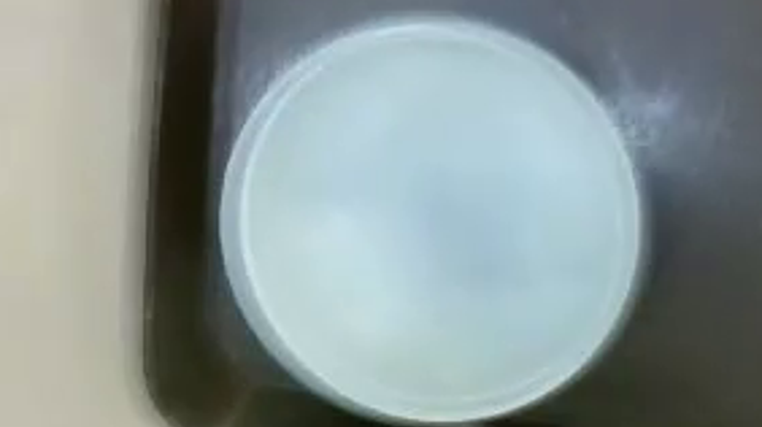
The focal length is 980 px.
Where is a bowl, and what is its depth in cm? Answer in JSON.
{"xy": [433, 220], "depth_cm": 31.7}
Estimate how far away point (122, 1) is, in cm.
31.3
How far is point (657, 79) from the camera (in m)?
0.301
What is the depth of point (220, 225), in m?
0.328
